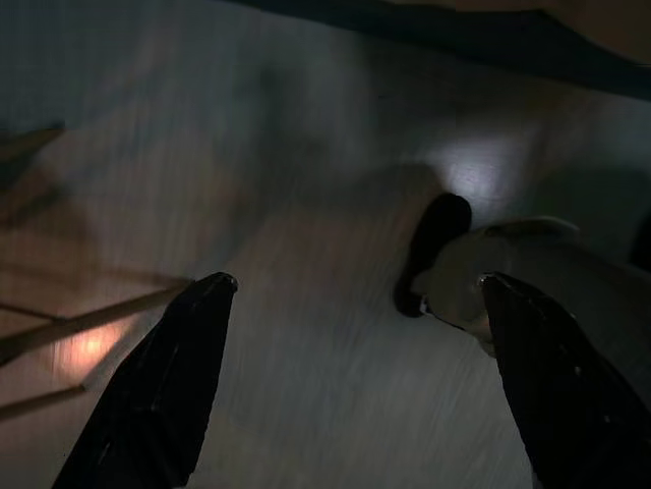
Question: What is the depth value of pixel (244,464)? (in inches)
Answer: 29.1 inches

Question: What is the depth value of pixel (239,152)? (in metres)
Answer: 0.620 metres

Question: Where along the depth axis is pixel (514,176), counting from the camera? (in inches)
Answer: 22.3 inches

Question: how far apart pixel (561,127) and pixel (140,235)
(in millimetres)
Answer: 644 millimetres

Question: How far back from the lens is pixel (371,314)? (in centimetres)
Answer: 64.0 centimetres

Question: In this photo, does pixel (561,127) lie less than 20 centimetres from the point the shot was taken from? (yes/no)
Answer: no

